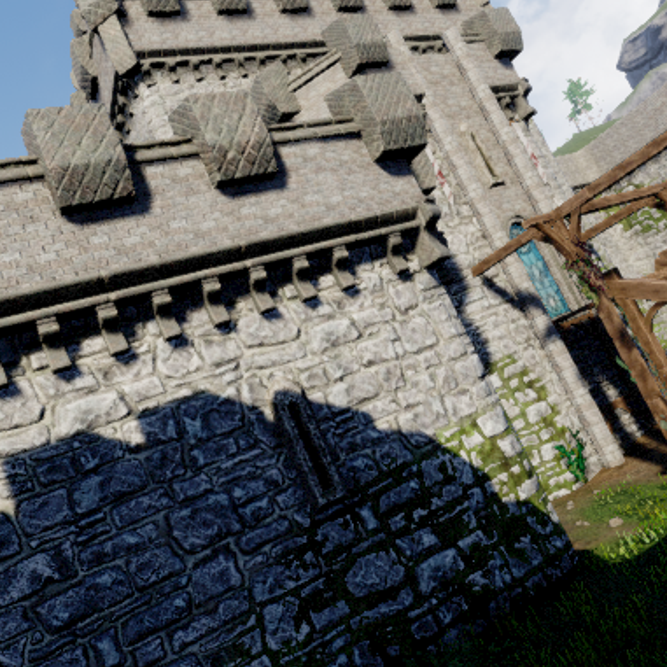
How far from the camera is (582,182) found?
4453 cm

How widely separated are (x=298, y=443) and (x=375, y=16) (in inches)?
956

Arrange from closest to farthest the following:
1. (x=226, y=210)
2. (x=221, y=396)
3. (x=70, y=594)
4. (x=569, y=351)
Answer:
(x=70, y=594) < (x=221, y=396) < (x=226, y=210) < (x=569, y=351)

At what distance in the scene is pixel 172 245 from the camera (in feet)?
33.3

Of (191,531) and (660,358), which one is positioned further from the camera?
(660,358)

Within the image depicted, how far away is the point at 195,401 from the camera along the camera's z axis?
976 centimetres

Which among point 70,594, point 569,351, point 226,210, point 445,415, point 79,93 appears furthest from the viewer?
point 79,93

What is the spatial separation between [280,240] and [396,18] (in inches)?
858

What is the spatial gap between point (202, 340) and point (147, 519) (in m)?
3.35

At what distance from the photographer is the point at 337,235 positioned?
12074 millimetres

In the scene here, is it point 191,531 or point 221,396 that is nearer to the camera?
point 191,531

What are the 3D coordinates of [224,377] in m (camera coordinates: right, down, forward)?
(-2.05, 0.83, 10.19)

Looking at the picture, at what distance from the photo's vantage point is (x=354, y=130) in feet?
43.1

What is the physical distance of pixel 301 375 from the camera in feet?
35.9

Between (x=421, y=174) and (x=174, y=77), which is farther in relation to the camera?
(x=174, y=77)

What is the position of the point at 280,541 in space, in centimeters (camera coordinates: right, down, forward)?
(-95, 366, 954)

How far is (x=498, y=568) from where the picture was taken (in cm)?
1132

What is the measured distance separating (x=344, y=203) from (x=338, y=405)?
437cm

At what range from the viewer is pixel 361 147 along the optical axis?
43.4 ft

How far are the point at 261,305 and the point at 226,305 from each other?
2.23ft

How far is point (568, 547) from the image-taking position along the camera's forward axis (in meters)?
12.4

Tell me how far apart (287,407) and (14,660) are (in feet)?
19.3

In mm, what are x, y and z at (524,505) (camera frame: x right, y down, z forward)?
(3941, 3656, 12174)
